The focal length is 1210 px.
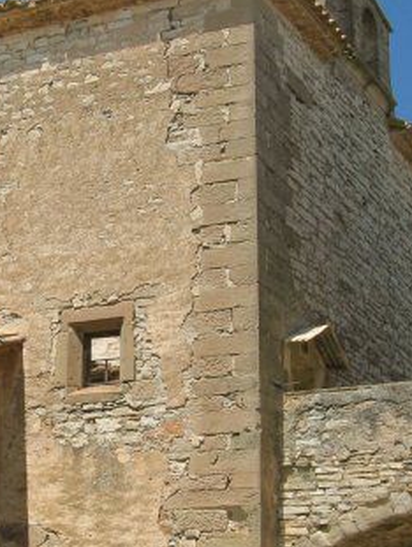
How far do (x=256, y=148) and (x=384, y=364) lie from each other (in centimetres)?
429

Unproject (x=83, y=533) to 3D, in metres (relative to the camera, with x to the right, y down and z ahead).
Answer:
(-1.19, 2.54, 11.57)

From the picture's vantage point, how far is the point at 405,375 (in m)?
15.8

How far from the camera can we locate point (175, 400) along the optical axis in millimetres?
11460

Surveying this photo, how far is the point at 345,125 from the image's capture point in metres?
14.5

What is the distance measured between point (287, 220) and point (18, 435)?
3530 mm

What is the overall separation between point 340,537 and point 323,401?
4.25 feet

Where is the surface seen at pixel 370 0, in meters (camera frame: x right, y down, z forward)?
(2.19, -3.64, 16.52)

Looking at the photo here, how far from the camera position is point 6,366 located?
1248 centimetres

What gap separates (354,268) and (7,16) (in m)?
4.87

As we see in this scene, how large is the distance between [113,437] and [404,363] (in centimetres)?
532

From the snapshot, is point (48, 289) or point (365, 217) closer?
point (48, 289)

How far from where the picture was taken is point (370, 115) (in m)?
15.5

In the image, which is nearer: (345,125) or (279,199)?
(279,199)

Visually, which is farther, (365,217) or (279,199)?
(365,217)

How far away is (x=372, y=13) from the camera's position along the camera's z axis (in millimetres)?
16587

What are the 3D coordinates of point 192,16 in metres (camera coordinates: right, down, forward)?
(-0.14, -2.63, 12.59)

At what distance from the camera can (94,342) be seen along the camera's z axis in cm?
1226

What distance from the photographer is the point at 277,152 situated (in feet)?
40.6

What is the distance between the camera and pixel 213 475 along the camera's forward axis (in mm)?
11089

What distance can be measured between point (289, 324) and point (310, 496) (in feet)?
5.95
